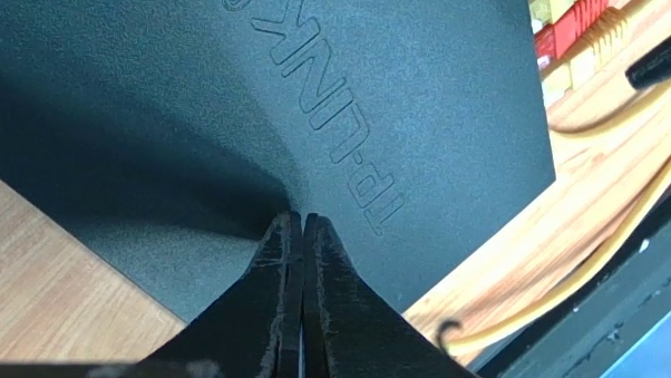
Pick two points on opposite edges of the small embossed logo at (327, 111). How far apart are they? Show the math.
True size ≈ 1.1 cm
Endpoints: (307, 122), (355, 98)
Apparent size = √((355 - 307)² + (122 - 98)²) = 54 px
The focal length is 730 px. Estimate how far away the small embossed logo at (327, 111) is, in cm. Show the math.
Depth = focal length × true size / apparent size = 730 × 1.1 / 54 = 14.9 cm
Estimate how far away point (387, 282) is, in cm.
18.7
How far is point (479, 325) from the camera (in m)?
0.311
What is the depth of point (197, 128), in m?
0.122
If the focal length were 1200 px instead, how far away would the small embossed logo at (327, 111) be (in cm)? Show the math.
Depth = focal length × true size / apparent size = 1200 × 1.1 / 54 = 24.4 cm
